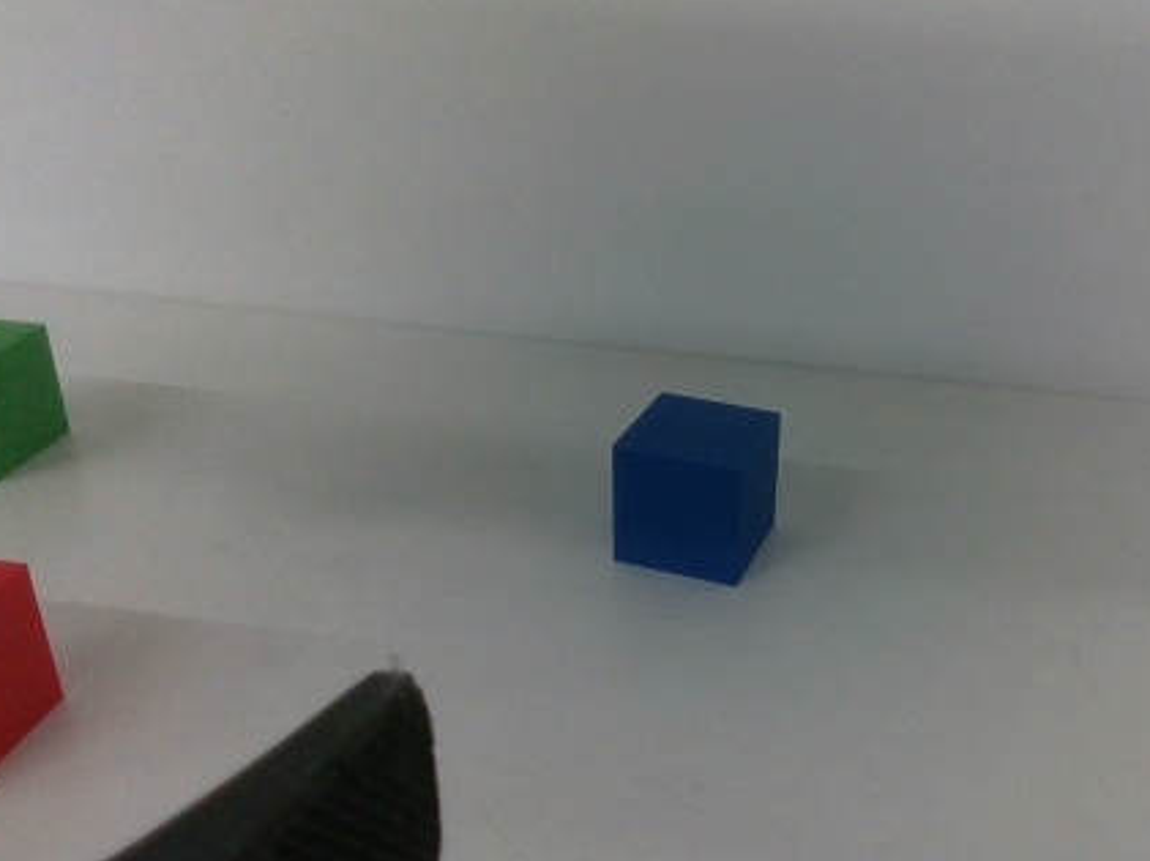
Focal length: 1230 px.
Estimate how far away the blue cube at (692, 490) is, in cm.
47.7
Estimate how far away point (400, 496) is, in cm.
51.4
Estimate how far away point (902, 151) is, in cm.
59.1
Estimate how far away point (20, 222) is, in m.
0.69
